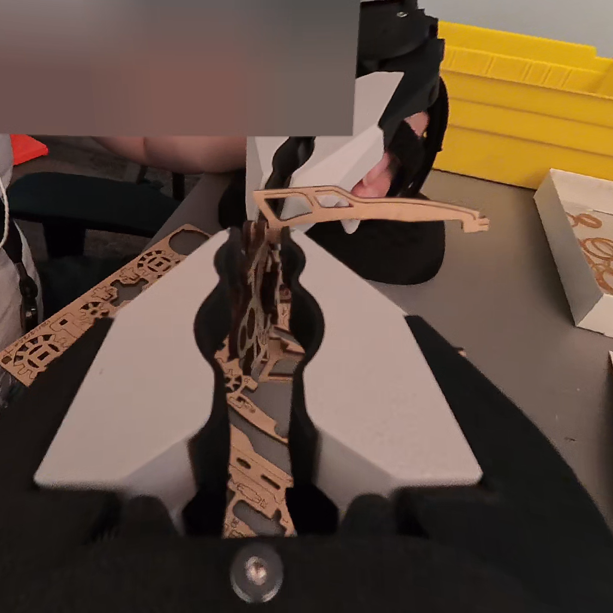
<question>Checking: how far is the spot at column 30, row 215 from my camera right now?</question>
<answer>About 47.9 cm</answer>
<question>Tell me the distance from the viewpoint to the spot at column 388, row 184.</question>
<answer>About 24.0 cm</answer>
<question>How far does the spot at column 155, row 326 sit from the spot at column 244, row 298?</question>
<answer>About 5.9 cm</answer>
<question>Depth to the spot at column 155, row 326, please.</question>
<answer>About 9.0 cm</answer>
<question>What distance is the spot at column 244, row 298 from the camera at?</question>
<answer>About 14.7 cm</answer>
<question>distance camera the spot at column 469, row 51</question>
<answer>About 54.2 cm</answer>
<question>What distance is the spot at column 422, row 149 from the camera at?</question>
<answer>About 23.8 cm</answer>
